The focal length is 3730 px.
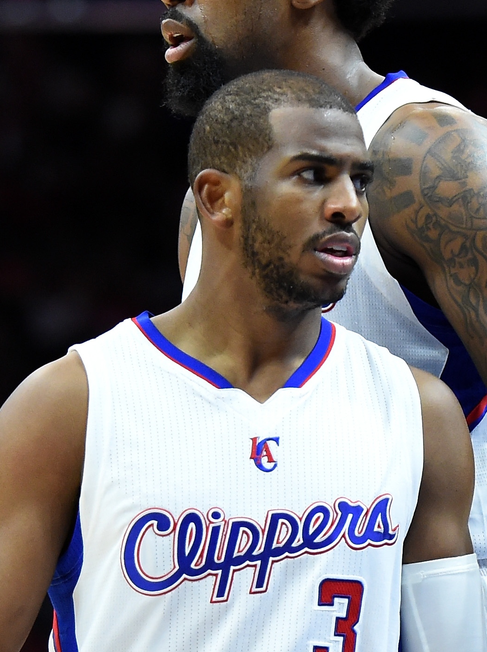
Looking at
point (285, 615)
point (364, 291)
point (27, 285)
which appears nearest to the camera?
point (285, 615)

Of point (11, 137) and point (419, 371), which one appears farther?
point (11, 137)

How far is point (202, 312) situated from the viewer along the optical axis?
5486 millimetres

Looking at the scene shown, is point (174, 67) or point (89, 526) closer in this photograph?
point (89, 526)

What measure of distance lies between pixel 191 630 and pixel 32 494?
0.93 feet

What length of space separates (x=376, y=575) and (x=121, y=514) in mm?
388

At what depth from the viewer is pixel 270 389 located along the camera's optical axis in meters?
5.39

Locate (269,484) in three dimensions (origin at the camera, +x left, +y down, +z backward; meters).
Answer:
(-0.04, 0.22, -5.17)

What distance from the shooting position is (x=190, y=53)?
6460 mm

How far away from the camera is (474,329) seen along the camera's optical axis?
18.6ft

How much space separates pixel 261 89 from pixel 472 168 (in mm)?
466

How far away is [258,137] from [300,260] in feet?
0.65

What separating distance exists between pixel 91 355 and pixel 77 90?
89.5ft

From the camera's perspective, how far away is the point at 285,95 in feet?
17.7

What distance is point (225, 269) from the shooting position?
5.45 metres

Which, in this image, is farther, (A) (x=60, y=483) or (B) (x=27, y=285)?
(B) (x=27, y=285)

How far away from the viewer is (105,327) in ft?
95.0

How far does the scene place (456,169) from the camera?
18.9ft

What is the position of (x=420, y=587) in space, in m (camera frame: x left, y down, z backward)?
(-0.25, 0.38, -5.37)

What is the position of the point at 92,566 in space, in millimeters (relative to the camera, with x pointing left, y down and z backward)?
(209, 332, -5143)

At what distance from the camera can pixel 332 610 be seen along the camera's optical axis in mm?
5160

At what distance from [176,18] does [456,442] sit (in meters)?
1.28

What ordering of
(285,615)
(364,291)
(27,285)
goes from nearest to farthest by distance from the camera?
(285,615)
(364,291)
(27,285)
